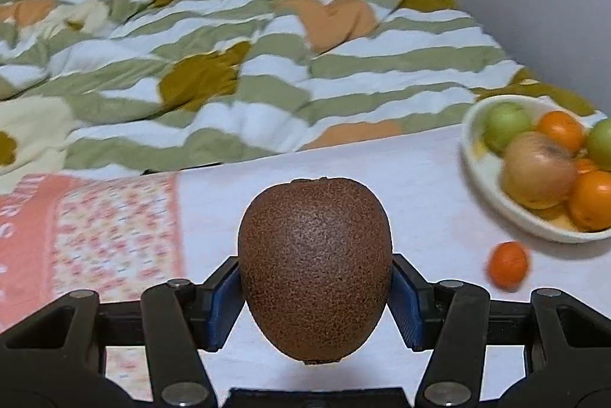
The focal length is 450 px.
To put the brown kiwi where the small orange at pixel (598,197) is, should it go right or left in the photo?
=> right
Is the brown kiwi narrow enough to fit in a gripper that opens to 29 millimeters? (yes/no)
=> no
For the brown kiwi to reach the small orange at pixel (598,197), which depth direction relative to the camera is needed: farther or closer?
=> farther
